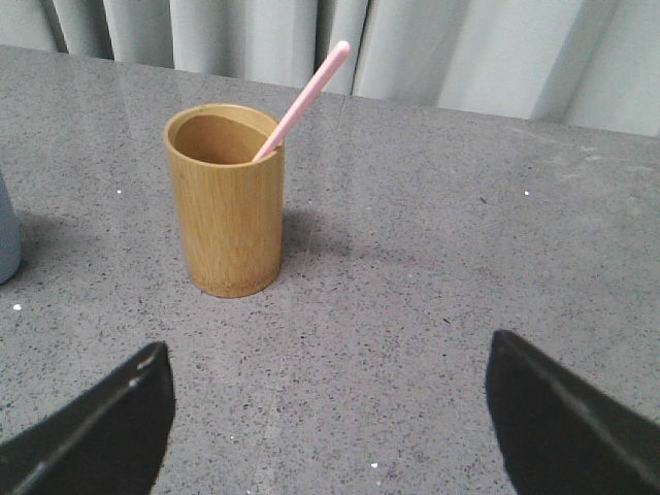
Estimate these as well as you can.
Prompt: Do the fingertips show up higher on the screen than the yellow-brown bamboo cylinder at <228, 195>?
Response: No

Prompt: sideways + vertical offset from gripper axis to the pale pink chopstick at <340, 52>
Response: Right 0.003 meters, up 0.067 meters

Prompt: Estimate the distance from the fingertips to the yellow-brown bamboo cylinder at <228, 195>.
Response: 0.232 meters

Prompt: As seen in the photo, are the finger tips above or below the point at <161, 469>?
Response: Above

